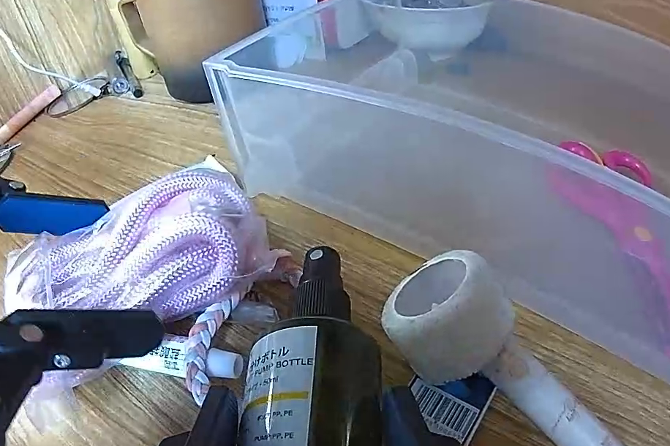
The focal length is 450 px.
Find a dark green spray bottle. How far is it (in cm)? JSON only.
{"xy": [308, 441], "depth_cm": 10.3}
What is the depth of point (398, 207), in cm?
17.3
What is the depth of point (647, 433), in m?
0.121
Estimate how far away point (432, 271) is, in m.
0.146
